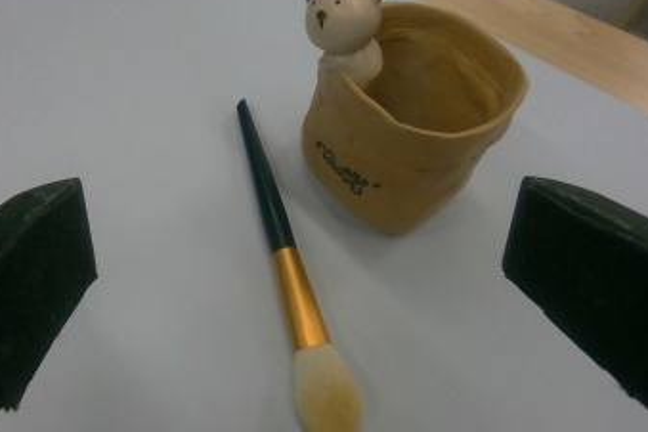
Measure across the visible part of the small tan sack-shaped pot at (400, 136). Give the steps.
Real span ≈ 9.3 cm
Opposite edges: (339, 199), (471, 26)
Span in pixels = √((471 - 339)² + (199 - 26)²) = 218 px
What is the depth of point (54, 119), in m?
0.26
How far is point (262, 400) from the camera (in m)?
0.17
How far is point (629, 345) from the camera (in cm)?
6.4
